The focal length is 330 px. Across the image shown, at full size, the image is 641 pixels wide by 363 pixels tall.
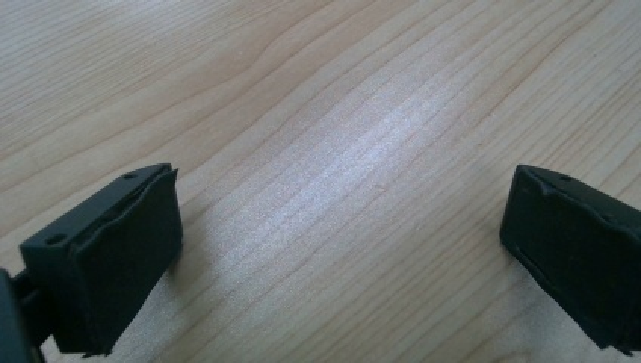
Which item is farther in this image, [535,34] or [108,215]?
[535,34]

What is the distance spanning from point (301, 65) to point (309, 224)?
0.060m

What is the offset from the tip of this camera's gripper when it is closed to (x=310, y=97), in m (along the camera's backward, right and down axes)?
(-0.005, -0.013, -0.032)

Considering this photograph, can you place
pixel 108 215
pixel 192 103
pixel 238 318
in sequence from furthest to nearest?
pixel 192 103
pixel 238 318
pixel 108 215

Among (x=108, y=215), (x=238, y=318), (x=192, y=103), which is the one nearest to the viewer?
(x=108, y=215)

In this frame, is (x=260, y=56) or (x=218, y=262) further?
(x=260, y=56)

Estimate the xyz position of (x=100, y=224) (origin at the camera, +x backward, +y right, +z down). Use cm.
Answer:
(-6.0, -4.1, 0.8)

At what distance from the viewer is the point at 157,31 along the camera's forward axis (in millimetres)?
127

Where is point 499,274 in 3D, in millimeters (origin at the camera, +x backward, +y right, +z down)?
(-94, 52, 27)

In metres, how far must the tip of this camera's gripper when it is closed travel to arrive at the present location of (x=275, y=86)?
0.045

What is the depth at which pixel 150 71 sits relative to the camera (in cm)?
12.0

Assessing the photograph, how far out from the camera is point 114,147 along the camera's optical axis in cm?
10.8

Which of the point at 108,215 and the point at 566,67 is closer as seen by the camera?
the point at 108,215

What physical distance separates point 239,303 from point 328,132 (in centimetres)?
6.0

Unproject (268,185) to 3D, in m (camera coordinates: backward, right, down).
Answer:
(-0.104, -0.016, 0.001)

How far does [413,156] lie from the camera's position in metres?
0.108

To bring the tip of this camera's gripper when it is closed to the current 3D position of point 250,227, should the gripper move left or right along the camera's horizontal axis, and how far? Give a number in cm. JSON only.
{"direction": "left", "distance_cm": 3.1}

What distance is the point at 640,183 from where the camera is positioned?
10.5cm

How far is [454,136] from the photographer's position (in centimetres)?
11.1

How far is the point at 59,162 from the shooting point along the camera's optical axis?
0.347ft

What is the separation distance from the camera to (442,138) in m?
0.111

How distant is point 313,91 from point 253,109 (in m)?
0.022

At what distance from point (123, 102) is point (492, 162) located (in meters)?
0.128

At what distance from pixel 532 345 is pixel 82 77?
168mm

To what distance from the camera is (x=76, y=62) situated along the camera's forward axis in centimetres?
12.1

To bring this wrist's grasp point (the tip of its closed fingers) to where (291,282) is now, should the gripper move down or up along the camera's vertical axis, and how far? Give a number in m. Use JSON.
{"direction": "down", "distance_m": 0.026}

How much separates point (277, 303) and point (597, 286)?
0.237ft
